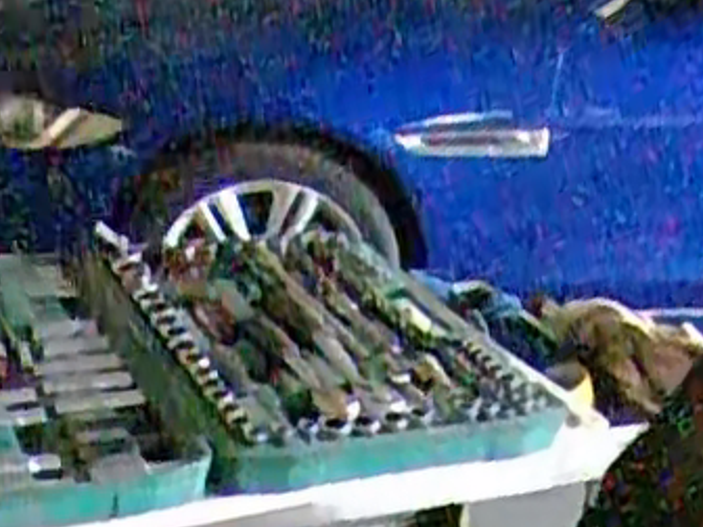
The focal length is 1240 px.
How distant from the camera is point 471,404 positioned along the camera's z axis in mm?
1063

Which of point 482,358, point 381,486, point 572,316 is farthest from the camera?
point 572,316

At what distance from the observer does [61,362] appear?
1.131 m

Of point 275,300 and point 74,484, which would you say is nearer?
point 74,484

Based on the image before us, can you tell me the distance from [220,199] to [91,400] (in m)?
1.480

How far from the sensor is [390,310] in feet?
4.167

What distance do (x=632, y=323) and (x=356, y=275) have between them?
0.952ft

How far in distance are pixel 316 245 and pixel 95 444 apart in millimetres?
473

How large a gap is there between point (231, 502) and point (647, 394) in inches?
18.86

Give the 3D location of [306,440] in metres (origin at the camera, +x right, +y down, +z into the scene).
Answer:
(-0.036, 0.140, 0.976)

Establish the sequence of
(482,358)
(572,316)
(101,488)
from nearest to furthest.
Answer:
(101,488)
(482,358)
(572,316)

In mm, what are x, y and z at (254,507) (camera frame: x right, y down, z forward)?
(-79, 198, 994)

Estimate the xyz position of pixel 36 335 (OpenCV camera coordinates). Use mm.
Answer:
(-289, 66, 1118)

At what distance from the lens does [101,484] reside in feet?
3.020

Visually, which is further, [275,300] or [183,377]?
[275,300]

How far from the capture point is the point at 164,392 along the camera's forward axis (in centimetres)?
104.3

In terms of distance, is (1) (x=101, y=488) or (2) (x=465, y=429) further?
(2) (x=465, y=429)

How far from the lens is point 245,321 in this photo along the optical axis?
1184 mm

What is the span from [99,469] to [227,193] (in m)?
1.576

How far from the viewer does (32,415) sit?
1014mm

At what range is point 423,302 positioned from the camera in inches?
52.21

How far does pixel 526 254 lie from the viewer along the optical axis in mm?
1448

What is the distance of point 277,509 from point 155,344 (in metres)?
0.189
